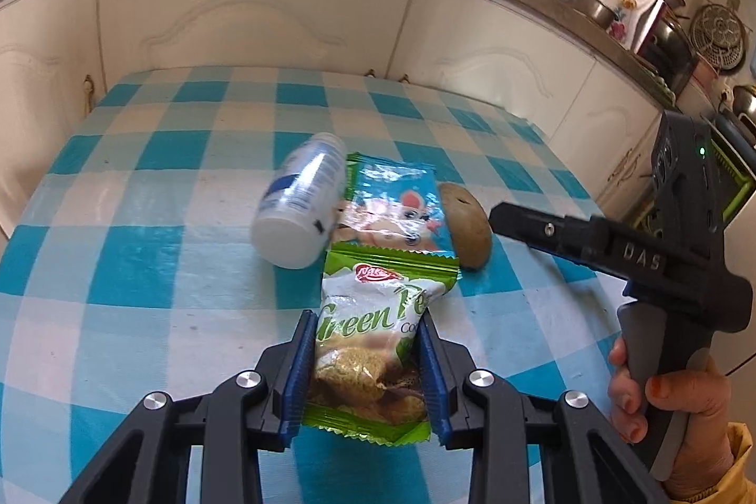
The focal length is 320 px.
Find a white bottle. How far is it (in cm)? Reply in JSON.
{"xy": [300, 209], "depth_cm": 15.1}
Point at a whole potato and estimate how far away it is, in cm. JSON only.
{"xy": [468, 230], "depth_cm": 20.2}
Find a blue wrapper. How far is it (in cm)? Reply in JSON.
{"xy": [393, 214], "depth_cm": 20.3}
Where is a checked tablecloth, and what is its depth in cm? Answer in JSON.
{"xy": [161, 272], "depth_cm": 15.0}
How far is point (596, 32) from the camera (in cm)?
36.3
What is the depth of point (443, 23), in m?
0.361
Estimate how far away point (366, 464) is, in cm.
11.5
